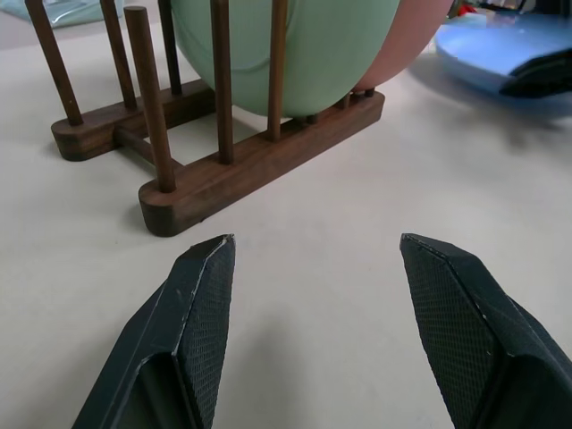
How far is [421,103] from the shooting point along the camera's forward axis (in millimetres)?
324

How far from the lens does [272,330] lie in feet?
0.437

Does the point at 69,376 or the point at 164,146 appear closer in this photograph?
the point at 69,376

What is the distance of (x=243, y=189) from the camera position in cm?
19.5

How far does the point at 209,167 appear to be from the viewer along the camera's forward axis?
186 millimetres

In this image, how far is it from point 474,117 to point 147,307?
0.322m

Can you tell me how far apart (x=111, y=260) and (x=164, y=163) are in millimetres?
49

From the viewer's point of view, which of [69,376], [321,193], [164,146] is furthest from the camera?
[321,193]

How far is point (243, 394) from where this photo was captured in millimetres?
114

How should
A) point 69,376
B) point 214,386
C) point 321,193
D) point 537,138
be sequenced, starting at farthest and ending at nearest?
point 537,138 > point 321,193 > point 69,376 > point 214,386

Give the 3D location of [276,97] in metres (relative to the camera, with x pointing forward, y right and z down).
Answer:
(0.194, -0.005, -0.064)

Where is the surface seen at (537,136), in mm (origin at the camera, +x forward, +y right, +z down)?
(285, 205, -64)

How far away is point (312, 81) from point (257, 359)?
14.4 cm

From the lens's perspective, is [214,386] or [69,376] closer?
[214,386]

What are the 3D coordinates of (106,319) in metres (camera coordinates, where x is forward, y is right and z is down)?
(0.132, -0.067, 0.039)

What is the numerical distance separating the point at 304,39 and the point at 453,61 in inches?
9.33

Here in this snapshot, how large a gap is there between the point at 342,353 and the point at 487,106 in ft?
0.988

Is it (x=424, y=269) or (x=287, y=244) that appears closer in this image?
(x=424, y=269)

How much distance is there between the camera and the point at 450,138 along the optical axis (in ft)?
0.891

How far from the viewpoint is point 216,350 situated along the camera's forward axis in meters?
0.081

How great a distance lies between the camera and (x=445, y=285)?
0.077m

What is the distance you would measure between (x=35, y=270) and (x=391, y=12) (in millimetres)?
196

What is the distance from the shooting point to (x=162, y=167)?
0.520ft
